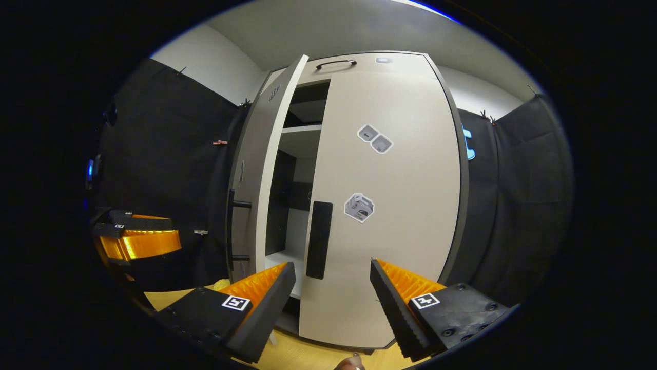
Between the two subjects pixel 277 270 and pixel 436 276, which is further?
pixel 436 276

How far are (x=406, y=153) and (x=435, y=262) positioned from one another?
0.646ft

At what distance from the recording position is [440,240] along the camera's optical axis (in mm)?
193

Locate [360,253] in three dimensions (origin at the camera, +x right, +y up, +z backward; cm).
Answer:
(4.5, -10.9, -22.5)

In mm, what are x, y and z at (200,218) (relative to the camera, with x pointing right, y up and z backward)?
(-914, -237, -874)

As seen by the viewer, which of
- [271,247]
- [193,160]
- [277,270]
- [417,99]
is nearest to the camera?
[277,270]

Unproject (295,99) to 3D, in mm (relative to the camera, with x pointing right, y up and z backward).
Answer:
(-108, 323, -444)

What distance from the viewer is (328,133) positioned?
10.28 inches

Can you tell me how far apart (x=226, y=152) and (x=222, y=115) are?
0.327 meters

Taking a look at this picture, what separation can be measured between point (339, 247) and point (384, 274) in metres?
0.132

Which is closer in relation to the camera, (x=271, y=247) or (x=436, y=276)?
(x=436, y=276)

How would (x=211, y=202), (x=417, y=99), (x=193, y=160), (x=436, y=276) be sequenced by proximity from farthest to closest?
1. (x=211, y=202)
2. (x=193, y=160)
3. (x=417, y=99)
4. (x=436, y=276)

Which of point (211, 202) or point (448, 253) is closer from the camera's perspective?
point (448, 253)

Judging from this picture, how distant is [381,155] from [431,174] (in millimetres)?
83

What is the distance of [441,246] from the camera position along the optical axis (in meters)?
0.191

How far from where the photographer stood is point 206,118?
0.780 meters

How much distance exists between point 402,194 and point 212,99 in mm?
1289

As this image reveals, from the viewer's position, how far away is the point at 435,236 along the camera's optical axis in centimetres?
19.6

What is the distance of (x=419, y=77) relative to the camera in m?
0.224

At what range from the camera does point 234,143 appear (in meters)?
1.045

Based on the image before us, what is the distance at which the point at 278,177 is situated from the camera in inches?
22.51

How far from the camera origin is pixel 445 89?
0.676 ft

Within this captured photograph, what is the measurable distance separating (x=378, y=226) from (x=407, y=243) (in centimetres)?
5.4
